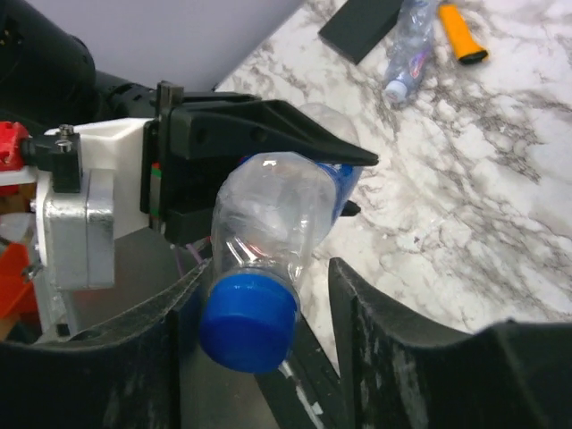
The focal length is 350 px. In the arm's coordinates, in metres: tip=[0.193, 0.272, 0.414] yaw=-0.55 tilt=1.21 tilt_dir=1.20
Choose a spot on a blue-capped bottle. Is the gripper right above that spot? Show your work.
Blue-capped bottle: at (281, 201)
Where the gripper would land: (275, 263)
Error right in the image ≈ 0.008 m
Error up in the image ≈ 0.024 m
Image right, in the arm's axes = (cos(yaw), sin(yaw)) = (cos(-0.55), sin(-0.55)) = (0.853, -0.523)
Image up, in the arm's axes = (-sin(yaw), cos(yaw)) = (0.523, 0.853)
Move = error right · image right + error up · image up = 0.008 · (0.853, -0.523) + 0.024 · (0.523, 0.853) = (0.019, 0.016) m
Goal = tip + move = (0.193, 0.272) + (0.019, 0.016) = (0.212, 0.288) m
Length of the move = √(0.019² + 0.016²) = 0.025 m
Lined up (within 0.02 m)? 0.025 ≥ 0.02, so no
